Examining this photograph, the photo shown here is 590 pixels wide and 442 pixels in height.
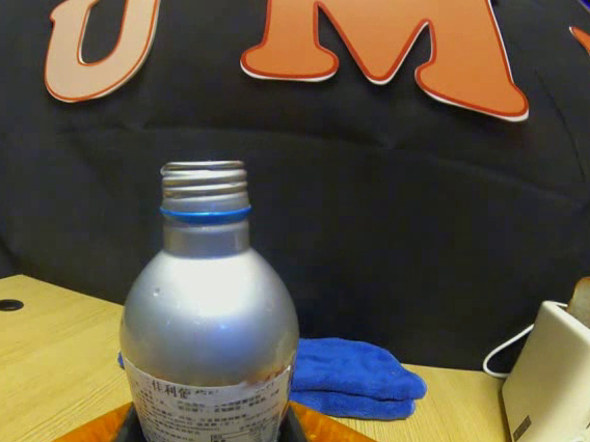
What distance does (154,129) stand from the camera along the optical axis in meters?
0.374

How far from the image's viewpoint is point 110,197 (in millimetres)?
400

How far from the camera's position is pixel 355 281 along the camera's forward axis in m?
0.378

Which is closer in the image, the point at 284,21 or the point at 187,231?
the point at 187,231

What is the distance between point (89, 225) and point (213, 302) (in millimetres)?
435

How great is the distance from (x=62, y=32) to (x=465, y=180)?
1.966 feet

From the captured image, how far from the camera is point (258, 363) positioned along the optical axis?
7.5 centimetres

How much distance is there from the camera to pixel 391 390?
27.1 cm

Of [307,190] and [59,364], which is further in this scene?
[307,190]

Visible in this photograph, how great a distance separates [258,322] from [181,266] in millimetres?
25

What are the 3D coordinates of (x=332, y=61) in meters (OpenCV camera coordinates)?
(0.052, -0.197, 0.328)

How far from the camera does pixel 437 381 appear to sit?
0.355 metres

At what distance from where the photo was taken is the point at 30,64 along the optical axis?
35.7 cm

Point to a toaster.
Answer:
(570, 382)

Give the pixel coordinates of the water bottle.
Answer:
[209,339]

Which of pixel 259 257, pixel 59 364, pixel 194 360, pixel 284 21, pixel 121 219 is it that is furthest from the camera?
pixel 121 219

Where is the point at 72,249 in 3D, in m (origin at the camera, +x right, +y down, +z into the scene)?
(-0.338, 0.041, 0.424)

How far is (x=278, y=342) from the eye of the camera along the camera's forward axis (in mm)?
82

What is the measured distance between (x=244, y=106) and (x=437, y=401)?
0.434 meters
